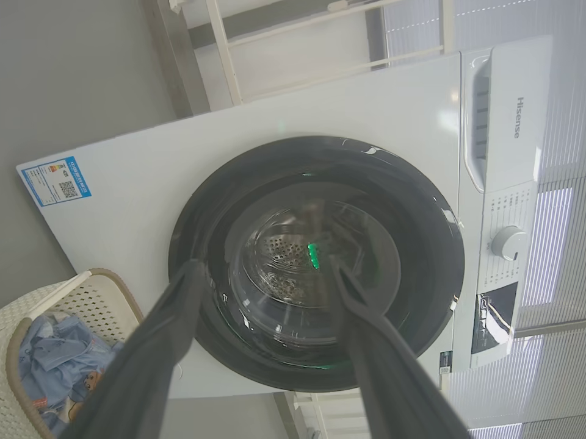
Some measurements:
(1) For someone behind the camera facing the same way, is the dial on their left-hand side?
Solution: No.
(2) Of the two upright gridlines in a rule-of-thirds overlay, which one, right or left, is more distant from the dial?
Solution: Left.
